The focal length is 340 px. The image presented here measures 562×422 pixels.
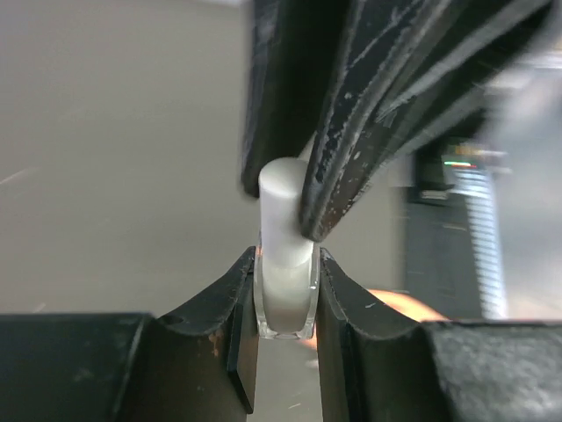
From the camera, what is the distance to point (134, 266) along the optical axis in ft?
1.299

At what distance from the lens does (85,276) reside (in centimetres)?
38.6

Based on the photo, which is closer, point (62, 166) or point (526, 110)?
point (62, 166)

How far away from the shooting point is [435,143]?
0.499 metres

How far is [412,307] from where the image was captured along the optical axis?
1.234ft

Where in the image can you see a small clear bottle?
(287, 308)

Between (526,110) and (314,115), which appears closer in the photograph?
(314,115)

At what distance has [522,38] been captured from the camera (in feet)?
0.260

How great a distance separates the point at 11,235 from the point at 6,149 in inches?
4.98

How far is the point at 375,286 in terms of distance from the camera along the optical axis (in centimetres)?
41.3

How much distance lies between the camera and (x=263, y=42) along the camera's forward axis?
7.5 cm

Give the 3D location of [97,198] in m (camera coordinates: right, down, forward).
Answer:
(-0.236, -0.017, 0.428)

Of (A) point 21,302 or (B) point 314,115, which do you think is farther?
(A) point 21,302

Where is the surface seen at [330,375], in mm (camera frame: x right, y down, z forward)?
(11, 40, 84)

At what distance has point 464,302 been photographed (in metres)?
0.409

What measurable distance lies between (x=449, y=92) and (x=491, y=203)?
1.516ft

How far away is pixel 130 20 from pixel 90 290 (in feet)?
1.490

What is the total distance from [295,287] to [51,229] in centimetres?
41.4
